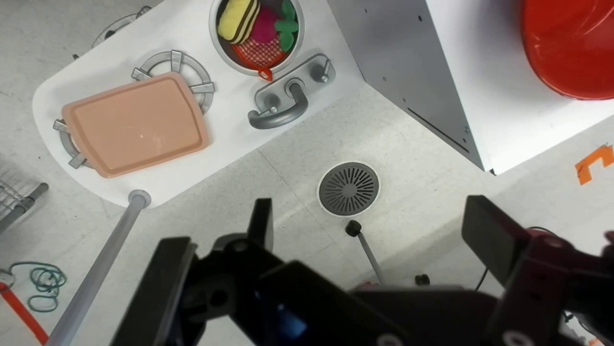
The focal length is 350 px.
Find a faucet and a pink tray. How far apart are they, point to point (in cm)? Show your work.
Faucet: pixel (283, 117), depth: about 51.9 cm
Pink tray: pixel (136, 125), depth: about 63.0 cm
Gap in the image plane: about 26.9 cm
Depth gap = 63.0 - 51.9 = 11.1 cm
Total distance = sqrt(gap in the image plane^2 + depth gap^2) = sqrt(26.9^2 + 11.1^2) = 29.1 cm
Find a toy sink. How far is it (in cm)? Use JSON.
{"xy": [213, 35], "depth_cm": 60.3}
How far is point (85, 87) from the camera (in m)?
0.617
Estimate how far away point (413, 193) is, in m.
1.295
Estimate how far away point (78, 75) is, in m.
0.610
